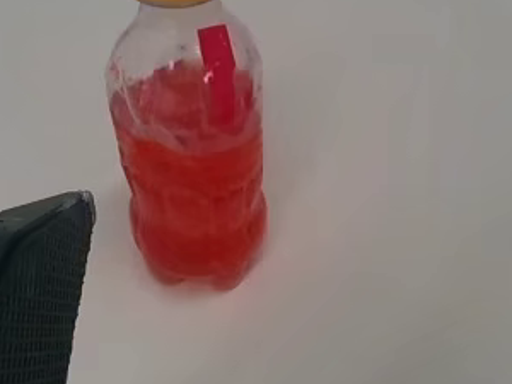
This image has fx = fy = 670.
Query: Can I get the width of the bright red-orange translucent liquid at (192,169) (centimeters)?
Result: Roughly 5.0 cm.
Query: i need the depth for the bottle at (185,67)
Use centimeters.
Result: Roughly 21.9 cm.
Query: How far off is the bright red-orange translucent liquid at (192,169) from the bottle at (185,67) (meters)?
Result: Roughly 0.041 m.
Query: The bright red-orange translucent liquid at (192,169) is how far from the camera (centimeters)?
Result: Roughly 24.1 cm.
